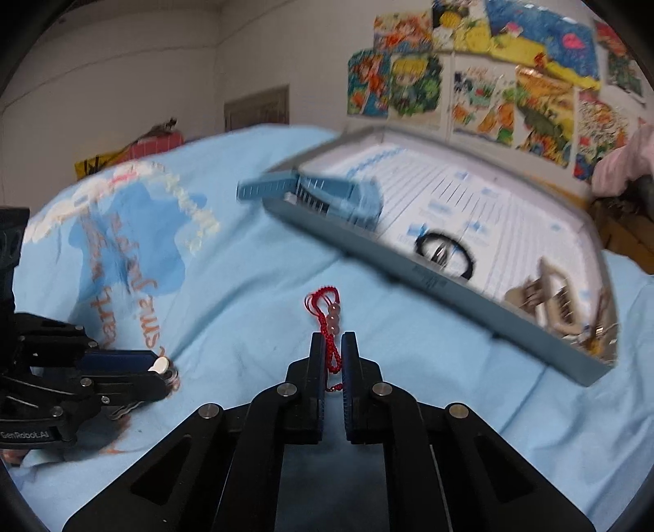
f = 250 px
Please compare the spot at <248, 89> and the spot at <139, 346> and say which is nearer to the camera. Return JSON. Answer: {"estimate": "spot at <139, 346>"}
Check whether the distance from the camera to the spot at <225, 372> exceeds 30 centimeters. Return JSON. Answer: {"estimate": false}
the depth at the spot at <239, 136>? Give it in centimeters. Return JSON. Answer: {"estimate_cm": 42.6}
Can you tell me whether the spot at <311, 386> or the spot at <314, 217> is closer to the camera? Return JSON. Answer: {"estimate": "spot at <311, 386>"}
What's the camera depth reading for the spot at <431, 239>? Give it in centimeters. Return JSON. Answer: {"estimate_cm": 20.7}
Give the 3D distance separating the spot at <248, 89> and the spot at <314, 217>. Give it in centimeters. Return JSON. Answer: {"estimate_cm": 201.3}
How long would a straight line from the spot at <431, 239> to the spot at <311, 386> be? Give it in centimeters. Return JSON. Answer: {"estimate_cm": 17.2}
